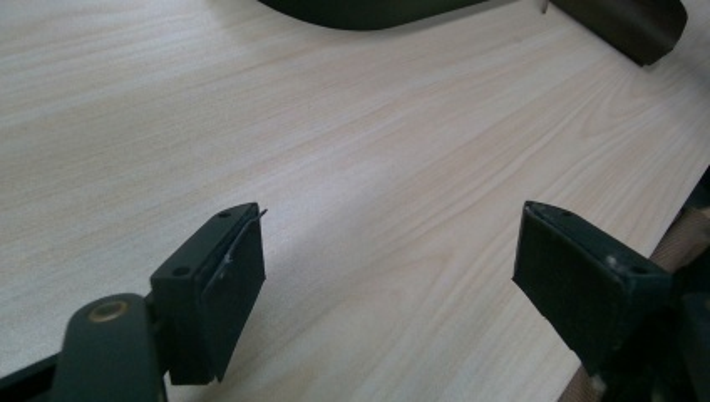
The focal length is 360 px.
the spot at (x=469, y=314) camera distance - 5.7 inches.
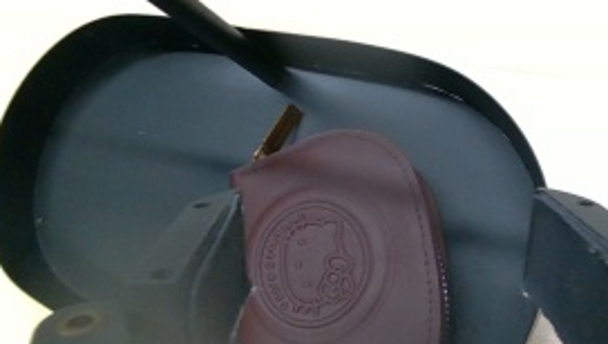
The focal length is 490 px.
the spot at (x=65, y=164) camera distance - 11.8 inches.
